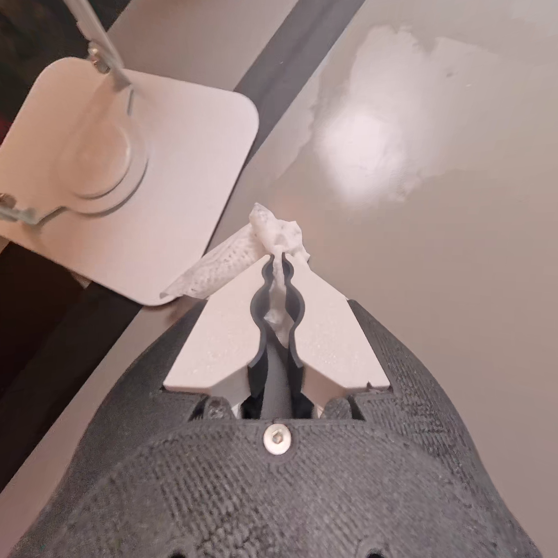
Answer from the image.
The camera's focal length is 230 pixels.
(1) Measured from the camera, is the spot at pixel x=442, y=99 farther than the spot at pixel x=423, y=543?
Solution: Yes
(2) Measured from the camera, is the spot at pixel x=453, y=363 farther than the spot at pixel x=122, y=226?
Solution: No
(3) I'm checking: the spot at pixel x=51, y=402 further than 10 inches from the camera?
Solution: No
